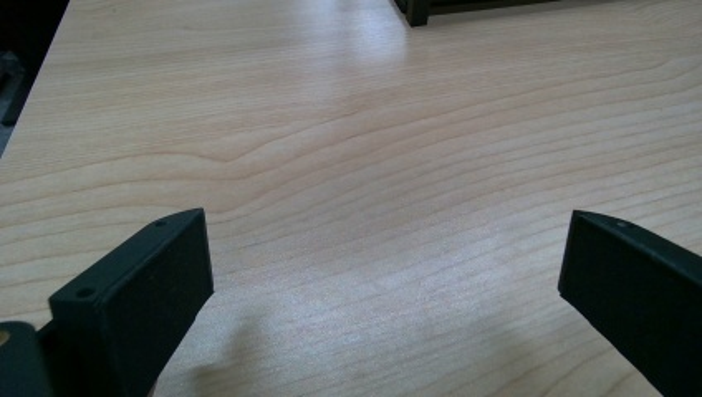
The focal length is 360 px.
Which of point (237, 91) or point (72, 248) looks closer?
point (72, 248)

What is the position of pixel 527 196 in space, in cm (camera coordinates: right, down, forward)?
(6.6, -0.1, 13.2)

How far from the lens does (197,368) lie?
0.099 meters

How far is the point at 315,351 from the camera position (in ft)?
0.333

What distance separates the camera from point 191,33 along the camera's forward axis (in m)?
0.199

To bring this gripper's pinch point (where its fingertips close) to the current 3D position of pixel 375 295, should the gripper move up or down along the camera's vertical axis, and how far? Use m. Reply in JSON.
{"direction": "down", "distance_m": 0.024}

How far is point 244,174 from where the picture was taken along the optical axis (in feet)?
0.457

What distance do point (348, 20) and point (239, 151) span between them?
0.111 m

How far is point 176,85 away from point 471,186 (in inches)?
5.66

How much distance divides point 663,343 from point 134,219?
0.484 feet

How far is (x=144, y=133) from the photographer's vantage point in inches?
6.03

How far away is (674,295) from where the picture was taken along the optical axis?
0.058 metres

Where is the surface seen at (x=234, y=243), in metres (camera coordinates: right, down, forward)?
(-0.039, 0.016, 0.122)

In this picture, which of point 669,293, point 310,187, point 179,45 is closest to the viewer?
point 669,293

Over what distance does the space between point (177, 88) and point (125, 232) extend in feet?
0.262

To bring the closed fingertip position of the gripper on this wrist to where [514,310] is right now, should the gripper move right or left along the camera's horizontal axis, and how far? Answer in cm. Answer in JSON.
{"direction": "right", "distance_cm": 3.9}

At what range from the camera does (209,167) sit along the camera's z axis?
5.57 inches

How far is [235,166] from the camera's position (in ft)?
0.465

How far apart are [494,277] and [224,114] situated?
0.128m

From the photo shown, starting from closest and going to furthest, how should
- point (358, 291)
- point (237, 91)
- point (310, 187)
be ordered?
point (358, 291) < point (310, 187) < point (237, 91)

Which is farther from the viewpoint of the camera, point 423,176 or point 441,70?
point 441,70

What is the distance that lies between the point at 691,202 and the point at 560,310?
73 millimetres

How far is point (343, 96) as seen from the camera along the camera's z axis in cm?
16.6

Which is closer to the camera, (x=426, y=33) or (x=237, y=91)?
(x=237, y=91)

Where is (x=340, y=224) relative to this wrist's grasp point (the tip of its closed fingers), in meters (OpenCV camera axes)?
(-0.014, 0.003, 0.014)

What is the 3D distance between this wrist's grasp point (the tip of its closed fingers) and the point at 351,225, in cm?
1.7

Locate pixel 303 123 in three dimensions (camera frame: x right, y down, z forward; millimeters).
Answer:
(-20, -32, 156)
